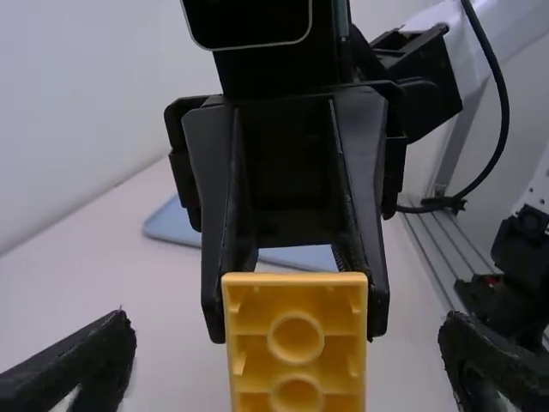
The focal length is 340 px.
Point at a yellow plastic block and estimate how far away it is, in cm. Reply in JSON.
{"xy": [296, 325], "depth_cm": 7.3}
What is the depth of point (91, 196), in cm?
69.3
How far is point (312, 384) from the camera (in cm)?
7.2
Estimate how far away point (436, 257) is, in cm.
64.3
